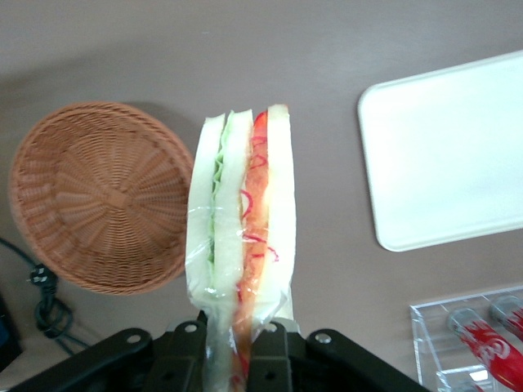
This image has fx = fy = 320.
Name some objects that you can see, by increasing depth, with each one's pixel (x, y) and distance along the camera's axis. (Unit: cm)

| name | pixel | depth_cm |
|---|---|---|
| red soda bottle | [500, 358] | 44.6 |
| white tray | [443, 149] | 48.1 |
| brown wicker basket | [99, 190] | 49.5 |
| clear plastic container | [444, 363] | 57.7 |

